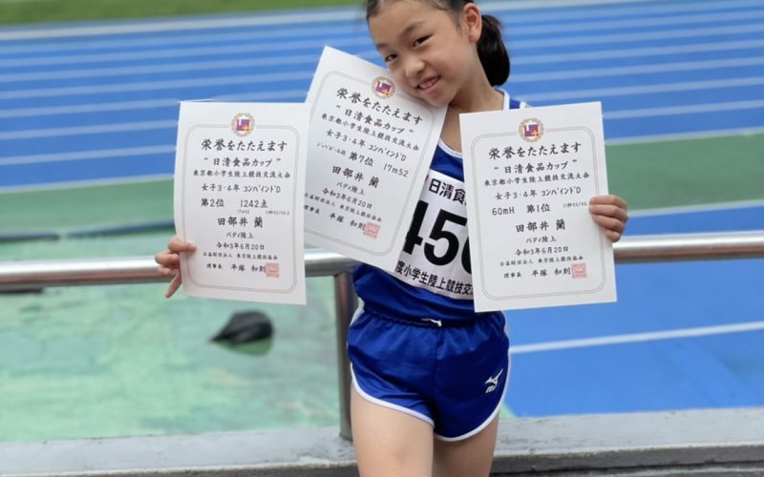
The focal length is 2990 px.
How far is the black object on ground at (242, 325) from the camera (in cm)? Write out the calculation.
Opposite edges: (210, 339), (273, 329)
Physical span ~ 17.2 cm
Span in pixels = sqrt((273 - 210)**2 + (339 - 329)**2) = 64 px
Distance from the camera = focal length * physical span / span in pixels = 2990 * 17.2 / 64 = 803.6 cm
